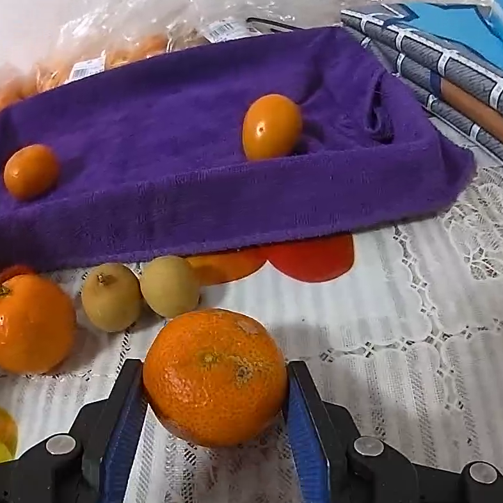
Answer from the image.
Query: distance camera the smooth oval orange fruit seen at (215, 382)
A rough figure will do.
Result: roughly 10 centimetres
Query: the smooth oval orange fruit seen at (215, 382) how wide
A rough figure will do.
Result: roughly 4 centimetres
